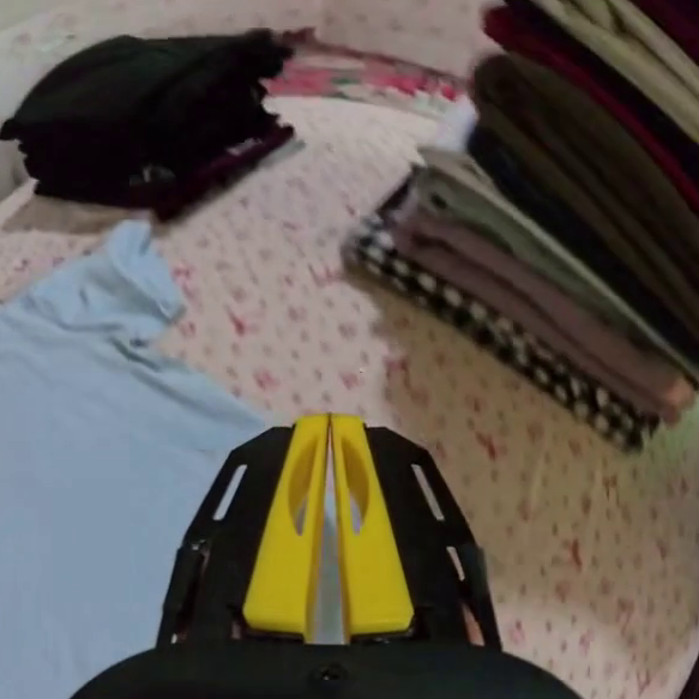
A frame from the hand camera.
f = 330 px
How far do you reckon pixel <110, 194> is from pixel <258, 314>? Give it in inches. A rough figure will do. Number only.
12
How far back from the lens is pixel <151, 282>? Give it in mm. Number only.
303
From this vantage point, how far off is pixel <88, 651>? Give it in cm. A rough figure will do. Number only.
11
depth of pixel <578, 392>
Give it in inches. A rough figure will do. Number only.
11
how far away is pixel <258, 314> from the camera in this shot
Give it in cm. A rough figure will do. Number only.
29
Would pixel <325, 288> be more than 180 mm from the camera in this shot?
yes
